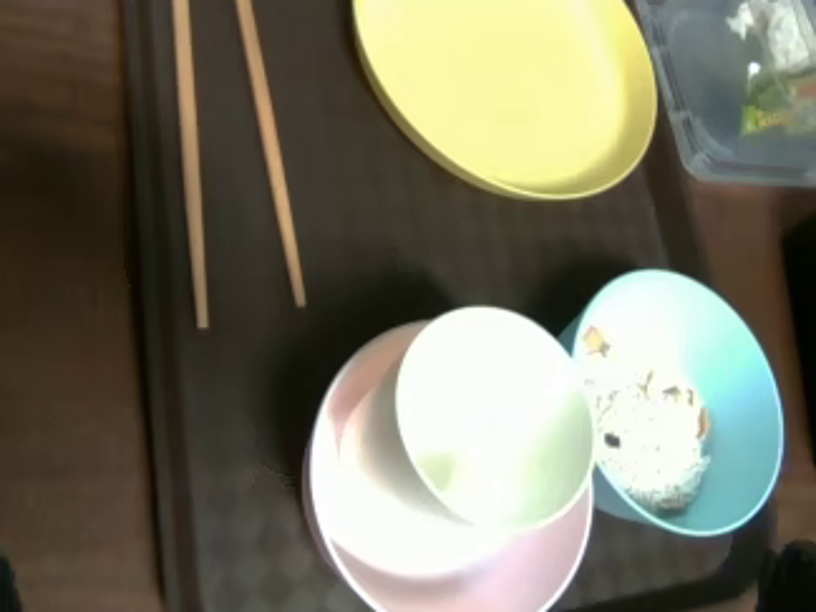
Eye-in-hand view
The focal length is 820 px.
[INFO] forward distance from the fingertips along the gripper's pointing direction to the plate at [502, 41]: 0.40 metres.
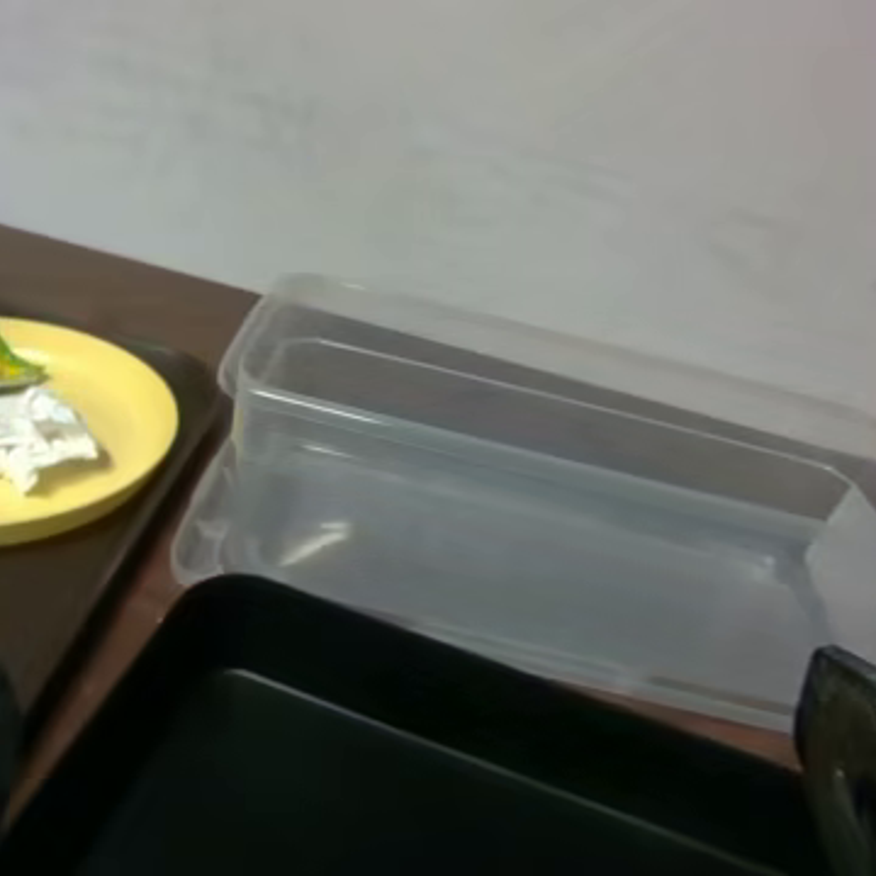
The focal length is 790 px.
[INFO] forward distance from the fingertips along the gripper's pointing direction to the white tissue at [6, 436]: 0.25 metres.
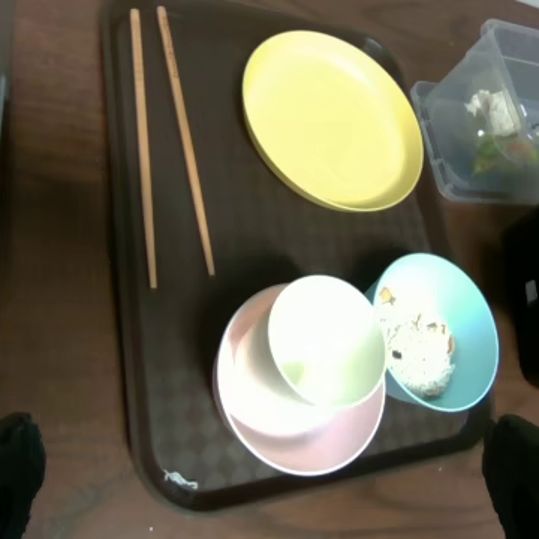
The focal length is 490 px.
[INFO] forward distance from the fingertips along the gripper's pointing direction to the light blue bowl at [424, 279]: 0.29 metres.
